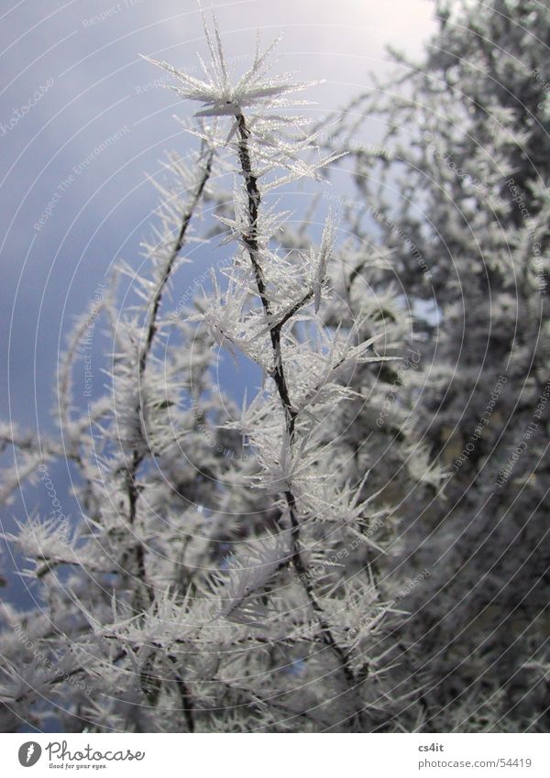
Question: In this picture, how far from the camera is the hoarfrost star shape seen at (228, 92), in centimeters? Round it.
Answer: Approx. 24 centimetres.

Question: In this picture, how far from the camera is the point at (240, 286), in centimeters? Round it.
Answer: Approx. 26 centimetres.

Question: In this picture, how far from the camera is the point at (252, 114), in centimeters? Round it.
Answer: Approx. 25 centimetres.

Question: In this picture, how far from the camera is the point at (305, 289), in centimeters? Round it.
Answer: Approx. 25 centimetres.

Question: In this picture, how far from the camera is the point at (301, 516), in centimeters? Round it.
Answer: Approx. 28 centimetres.

